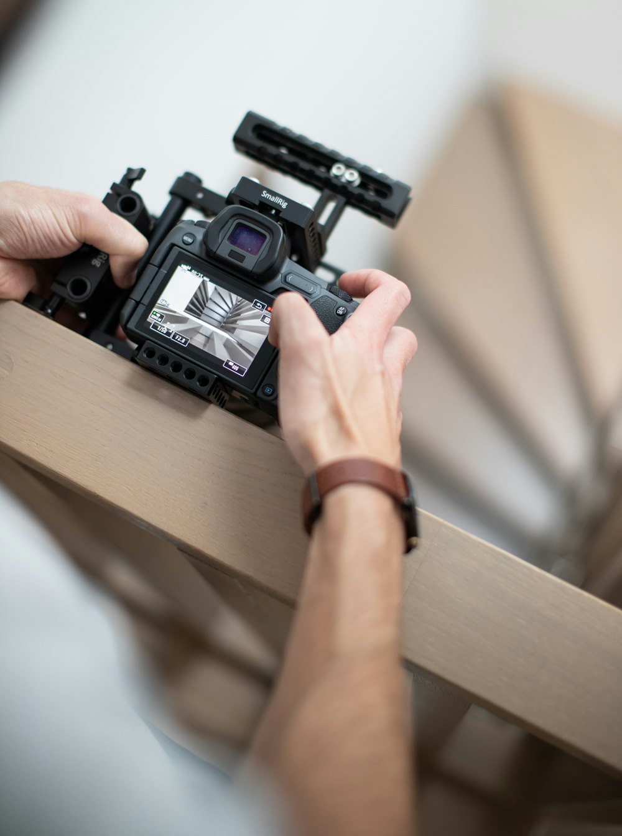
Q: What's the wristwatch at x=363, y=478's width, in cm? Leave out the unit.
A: 6.0
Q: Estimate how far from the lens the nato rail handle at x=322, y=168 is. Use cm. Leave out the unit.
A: 57.1
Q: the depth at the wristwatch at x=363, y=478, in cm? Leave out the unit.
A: 39.3
